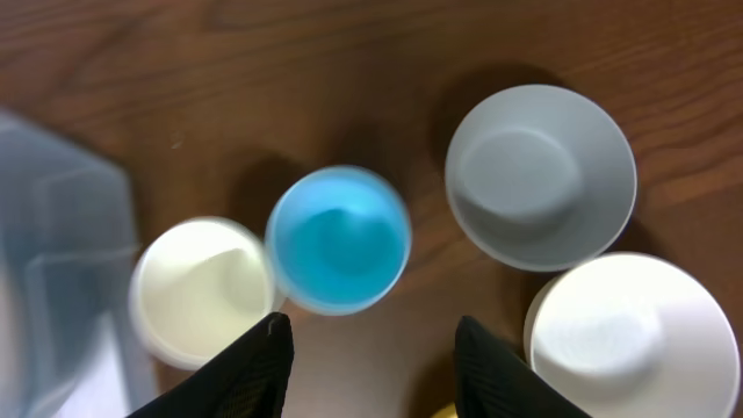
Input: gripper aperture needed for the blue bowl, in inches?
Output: 3.0 inches
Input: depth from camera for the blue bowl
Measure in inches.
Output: 11.1 inches
